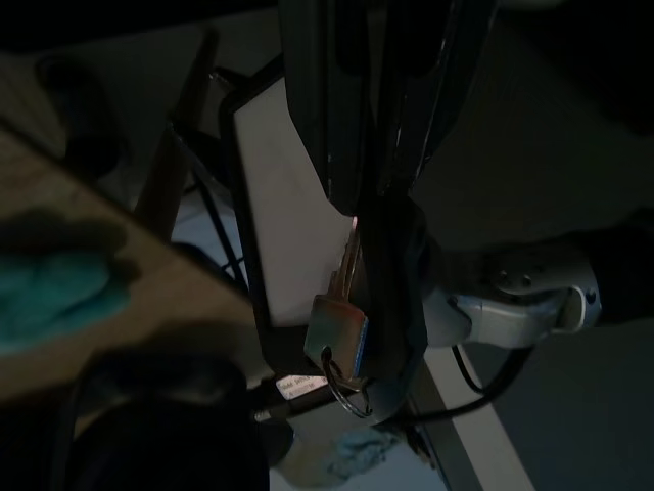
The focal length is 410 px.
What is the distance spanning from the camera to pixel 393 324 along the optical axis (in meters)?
0.102

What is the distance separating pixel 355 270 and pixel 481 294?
0.500 feet

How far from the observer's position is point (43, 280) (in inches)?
8.87

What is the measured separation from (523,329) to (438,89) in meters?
0.206

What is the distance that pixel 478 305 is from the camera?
23.2cm

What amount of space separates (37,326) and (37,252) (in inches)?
1.78

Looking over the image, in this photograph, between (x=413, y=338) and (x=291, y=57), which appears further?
(x=413, y=338)

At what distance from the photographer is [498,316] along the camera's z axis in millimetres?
232

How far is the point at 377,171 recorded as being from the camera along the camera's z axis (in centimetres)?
8.4

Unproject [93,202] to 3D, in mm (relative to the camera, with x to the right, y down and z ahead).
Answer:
(-138, -29, 238)

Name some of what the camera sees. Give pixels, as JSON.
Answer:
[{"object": "single silver key", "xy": [341, 329]}]

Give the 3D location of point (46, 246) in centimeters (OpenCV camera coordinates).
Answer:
(-17.2, -0.3, 24.6)

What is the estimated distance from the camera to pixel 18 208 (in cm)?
22.3

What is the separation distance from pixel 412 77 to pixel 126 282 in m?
0.278

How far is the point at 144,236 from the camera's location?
10.59 inches

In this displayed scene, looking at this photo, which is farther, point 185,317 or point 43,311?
point 185,317

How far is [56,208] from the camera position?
0.232m

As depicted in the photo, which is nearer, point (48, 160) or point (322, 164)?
point (322, 164)
